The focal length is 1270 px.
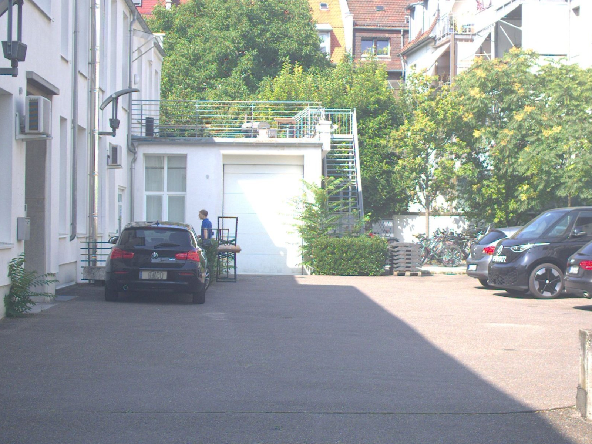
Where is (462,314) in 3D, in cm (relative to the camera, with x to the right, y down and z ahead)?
(285, 157, 2168)

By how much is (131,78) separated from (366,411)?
2697 cm

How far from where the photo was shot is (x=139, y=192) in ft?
124

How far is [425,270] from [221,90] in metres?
33.2

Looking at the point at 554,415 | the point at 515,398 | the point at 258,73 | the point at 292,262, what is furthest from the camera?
the point at 258,73

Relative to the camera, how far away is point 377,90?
49.6 m

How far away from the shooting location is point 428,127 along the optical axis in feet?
146

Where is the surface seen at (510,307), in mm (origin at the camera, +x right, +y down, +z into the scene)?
(4148, 1640, 24552)

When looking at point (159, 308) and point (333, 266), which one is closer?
point (159, 308)

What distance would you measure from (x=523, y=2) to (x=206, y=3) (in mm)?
22844

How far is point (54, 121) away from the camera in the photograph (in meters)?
18.0

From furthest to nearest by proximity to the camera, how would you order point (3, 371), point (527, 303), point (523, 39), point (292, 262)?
point (523, 39) → point (292, 262) → point (527, 303) → point (3, 371)

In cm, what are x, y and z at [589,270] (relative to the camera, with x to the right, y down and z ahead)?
(513, 84, 2219)

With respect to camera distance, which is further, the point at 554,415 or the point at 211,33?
the point at 211,33

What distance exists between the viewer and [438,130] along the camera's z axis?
43852mm

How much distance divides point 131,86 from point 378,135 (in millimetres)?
15802

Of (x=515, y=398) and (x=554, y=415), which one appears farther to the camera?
(x=515, y=398)

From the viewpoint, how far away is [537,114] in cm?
4313

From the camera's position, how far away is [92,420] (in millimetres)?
8957

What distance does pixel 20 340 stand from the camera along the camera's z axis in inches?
576

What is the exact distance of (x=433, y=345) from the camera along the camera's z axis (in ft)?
52.8

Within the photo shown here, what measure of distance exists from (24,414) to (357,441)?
2.46 m

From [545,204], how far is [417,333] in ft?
89.9
